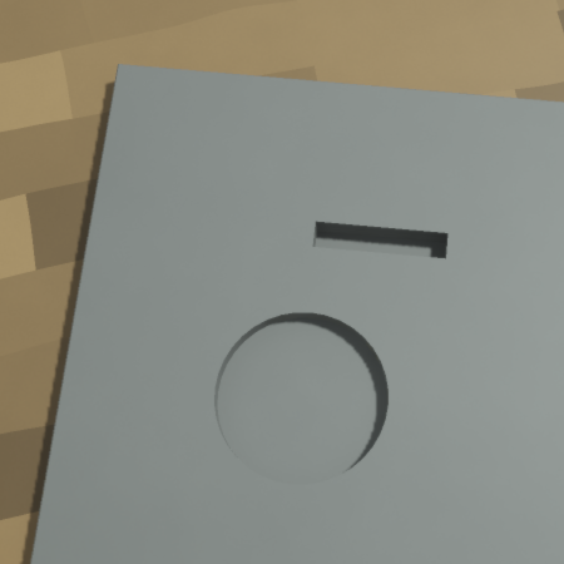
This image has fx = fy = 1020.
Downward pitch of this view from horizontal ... 73°
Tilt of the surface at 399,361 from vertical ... 90°
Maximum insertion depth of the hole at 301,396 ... 0.006 metres
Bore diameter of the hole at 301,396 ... 0.049 metres
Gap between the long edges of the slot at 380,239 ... 0.008 metres
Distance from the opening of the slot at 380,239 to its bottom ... 0.009 metres
